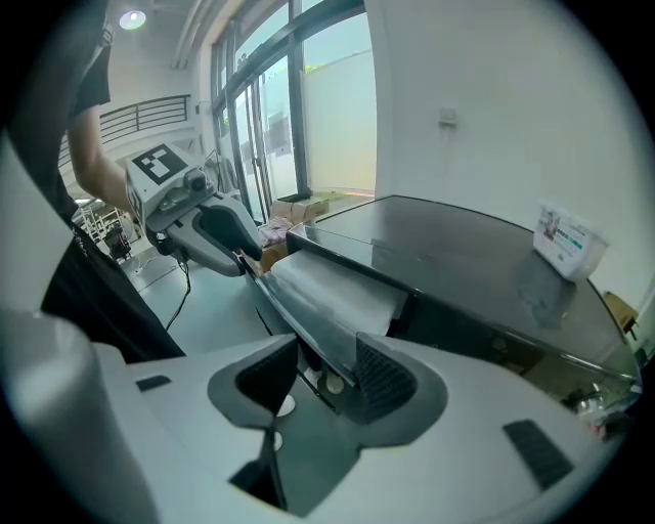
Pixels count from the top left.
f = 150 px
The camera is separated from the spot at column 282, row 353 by 9 centimeters.
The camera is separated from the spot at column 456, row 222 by 27 centimeters.
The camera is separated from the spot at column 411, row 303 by 13 centimeters.
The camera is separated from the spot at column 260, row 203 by 221 centimeters.
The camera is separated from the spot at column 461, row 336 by 10 centimeters.
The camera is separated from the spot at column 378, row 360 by 8 centimeters.
